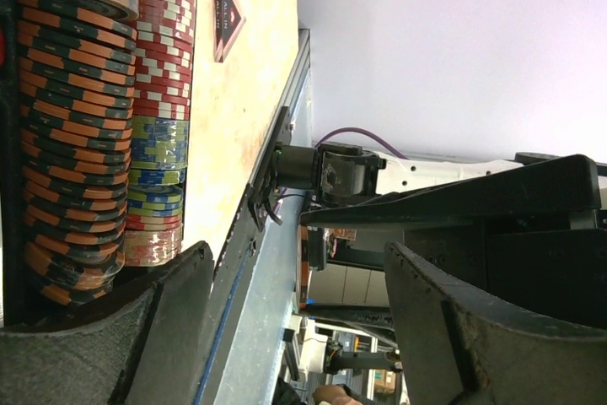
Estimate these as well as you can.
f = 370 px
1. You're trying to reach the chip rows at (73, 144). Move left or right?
left
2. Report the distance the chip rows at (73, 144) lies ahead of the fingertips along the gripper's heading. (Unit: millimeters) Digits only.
10
